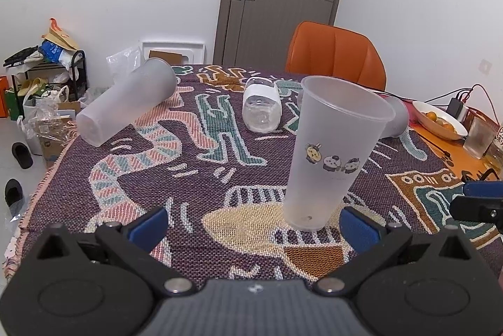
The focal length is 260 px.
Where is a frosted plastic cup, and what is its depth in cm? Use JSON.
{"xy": [331, 155], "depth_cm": 20.9}
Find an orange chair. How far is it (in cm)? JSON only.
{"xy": [335, 56], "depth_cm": 103.2}
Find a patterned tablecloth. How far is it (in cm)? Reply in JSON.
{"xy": [195, 165], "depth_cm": 33.9}
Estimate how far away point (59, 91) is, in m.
1.311
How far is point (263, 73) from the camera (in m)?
0.705
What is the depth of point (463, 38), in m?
0.783
